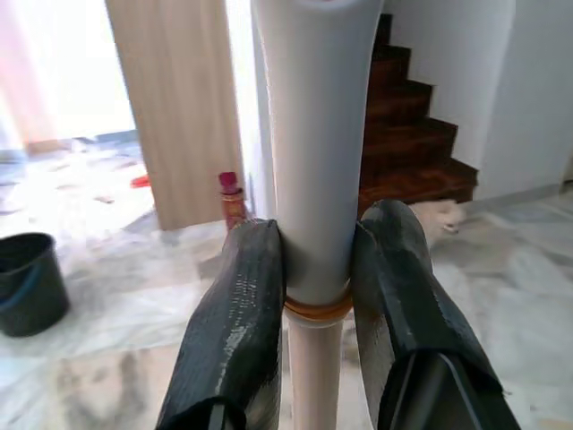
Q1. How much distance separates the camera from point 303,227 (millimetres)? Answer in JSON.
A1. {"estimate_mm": 84}

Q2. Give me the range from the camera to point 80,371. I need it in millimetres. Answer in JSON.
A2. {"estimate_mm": 1012}

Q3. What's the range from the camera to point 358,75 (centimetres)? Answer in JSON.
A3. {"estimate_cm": 6.8}

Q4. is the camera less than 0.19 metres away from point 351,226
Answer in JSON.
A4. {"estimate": true}

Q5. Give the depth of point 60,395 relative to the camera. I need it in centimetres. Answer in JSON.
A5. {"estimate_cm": 95.3}

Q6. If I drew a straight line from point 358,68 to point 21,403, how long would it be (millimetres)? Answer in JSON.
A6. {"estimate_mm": 1236}

